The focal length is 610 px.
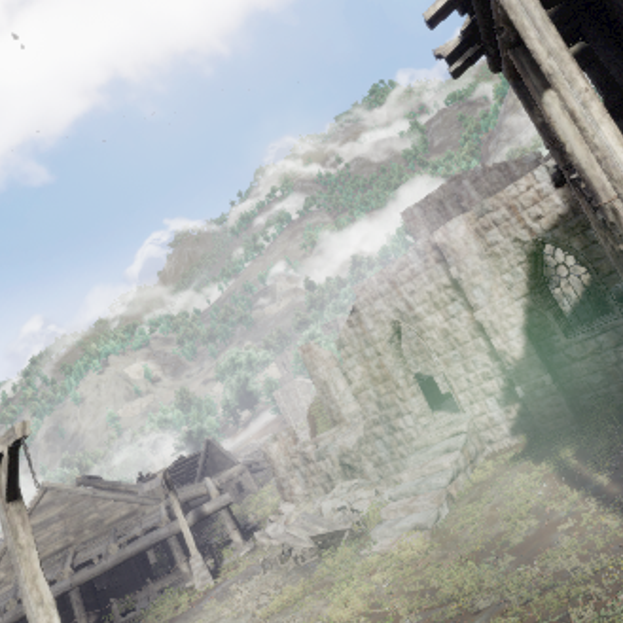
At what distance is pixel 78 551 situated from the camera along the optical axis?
3003 cm

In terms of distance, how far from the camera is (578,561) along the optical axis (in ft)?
43.3

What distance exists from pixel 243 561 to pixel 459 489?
10.9 metres

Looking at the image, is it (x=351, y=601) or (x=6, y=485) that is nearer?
(x=6, y=485)

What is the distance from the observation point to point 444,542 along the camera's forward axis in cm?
1821

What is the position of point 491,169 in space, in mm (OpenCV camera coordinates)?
(12310, -9842, 39935)

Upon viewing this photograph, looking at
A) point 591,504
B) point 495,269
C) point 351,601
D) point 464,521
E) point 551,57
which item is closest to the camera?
point 551,57

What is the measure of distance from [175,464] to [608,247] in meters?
51.8

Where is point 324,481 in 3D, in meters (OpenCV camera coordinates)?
(0.63, 7.12, 28.52)

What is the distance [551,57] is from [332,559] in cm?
1693

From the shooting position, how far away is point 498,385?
69.4 feet

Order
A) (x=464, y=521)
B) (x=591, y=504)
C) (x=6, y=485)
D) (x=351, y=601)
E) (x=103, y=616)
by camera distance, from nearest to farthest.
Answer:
(x=6, y=485) → (x=591, y=504) → (x=351, y=601) → (x=464, y=521) → (x=103, y=616)

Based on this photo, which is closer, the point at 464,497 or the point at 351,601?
the point at 351,601

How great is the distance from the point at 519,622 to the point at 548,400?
959 centimetres

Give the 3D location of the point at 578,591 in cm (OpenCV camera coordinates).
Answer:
(451, 455, 1115)

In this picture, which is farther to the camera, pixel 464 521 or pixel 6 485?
pixel 464 521

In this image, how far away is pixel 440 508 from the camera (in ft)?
64.5

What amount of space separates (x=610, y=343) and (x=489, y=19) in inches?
469

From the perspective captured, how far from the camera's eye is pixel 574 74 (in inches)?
287

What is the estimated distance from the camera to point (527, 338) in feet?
64.1

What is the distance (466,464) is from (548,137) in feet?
41.7

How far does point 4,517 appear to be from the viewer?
9.32m

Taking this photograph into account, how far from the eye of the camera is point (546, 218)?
18329 mm
